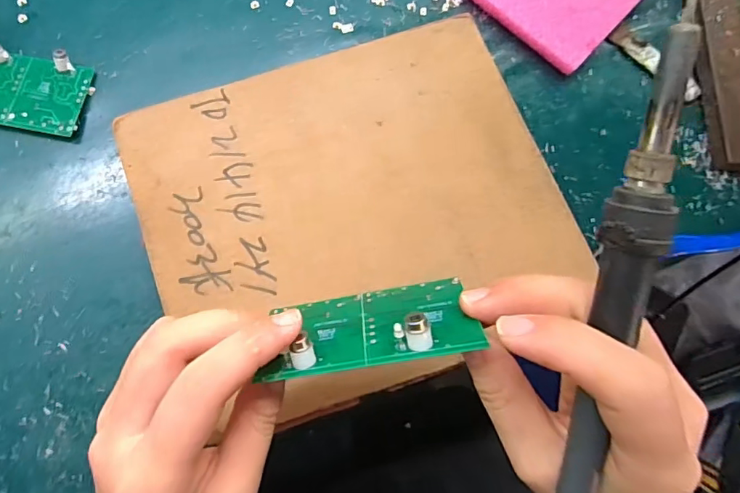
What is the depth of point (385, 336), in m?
0.205
